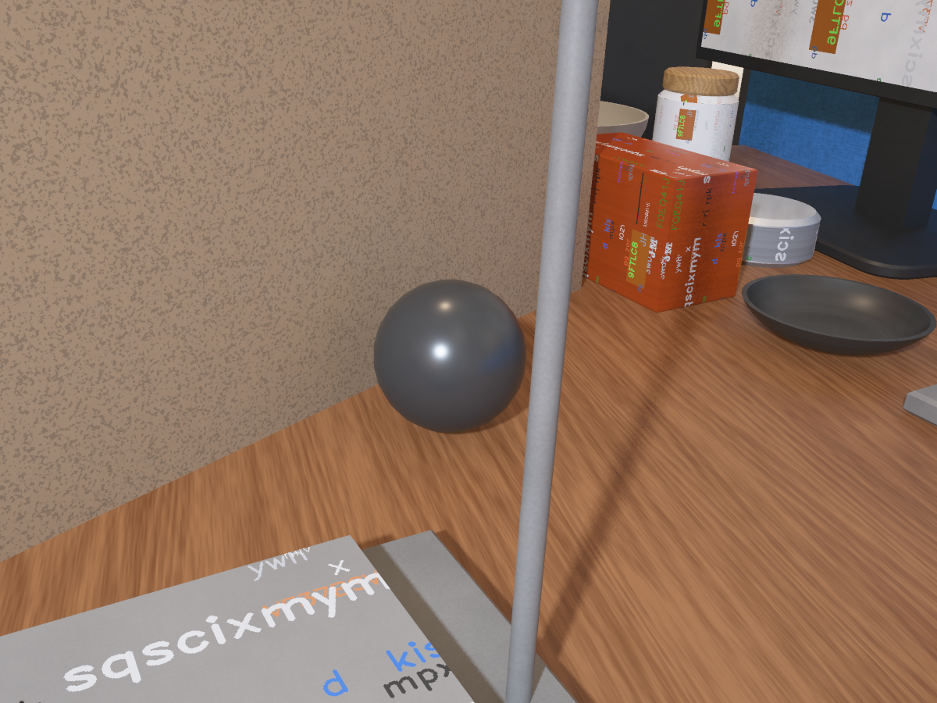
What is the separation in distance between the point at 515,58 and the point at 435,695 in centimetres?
32.6

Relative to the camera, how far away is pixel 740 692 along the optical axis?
260mm

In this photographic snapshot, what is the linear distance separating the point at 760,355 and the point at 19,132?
0.375 metres

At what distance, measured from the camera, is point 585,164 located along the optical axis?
53.1cm

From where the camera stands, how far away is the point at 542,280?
18.8cm

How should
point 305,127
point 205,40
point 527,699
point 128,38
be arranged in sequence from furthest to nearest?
point 305,127 → point 205,40 → point 128,38 → point 527,699

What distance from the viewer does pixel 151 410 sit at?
331mm

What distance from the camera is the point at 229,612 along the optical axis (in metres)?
0.245

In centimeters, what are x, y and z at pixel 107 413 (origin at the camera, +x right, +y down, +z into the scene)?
(-12.9, 2.2, 31.6)

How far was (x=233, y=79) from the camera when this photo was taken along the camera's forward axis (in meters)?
0.318

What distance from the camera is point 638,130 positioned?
0.848m

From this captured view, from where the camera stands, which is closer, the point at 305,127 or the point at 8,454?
the point at 8,454

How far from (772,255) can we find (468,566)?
0.405m

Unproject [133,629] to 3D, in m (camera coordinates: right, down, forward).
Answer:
(-0.090, 0.074, 0.237)

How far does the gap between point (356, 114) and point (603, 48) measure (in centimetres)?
20.1

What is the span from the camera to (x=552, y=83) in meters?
0.479

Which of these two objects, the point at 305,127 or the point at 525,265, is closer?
the point at 305,127
